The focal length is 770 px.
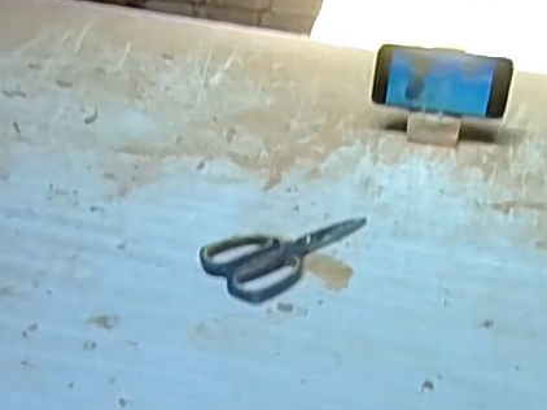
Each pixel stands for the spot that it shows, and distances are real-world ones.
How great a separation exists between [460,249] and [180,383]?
33.1 centimetres

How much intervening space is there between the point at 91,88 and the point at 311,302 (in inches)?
19.72

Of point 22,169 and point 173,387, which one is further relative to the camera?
point 22,169

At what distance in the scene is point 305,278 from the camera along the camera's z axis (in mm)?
714

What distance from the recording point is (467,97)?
945 mm

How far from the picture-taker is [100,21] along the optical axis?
1.234 metres

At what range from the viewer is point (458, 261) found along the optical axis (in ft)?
2.485

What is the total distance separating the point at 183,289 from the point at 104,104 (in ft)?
1.286

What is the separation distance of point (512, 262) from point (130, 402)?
0.402 m

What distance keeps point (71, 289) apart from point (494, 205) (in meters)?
0.465

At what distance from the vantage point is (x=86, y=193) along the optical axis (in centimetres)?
81.6

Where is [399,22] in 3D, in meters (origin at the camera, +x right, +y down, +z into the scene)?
(0.308, -0.439, 1.897)

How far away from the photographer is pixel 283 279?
0.707 m

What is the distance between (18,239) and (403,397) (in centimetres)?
39.1

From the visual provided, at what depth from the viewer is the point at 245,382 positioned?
0.598 meters

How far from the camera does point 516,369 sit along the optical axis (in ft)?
2.077

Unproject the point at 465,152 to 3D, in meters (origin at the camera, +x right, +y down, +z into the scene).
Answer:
(0.238, -0.063, 0.954)

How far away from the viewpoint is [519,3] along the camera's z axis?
184.6 cm

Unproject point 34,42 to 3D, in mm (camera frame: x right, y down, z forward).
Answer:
(-348, -235, 1143)
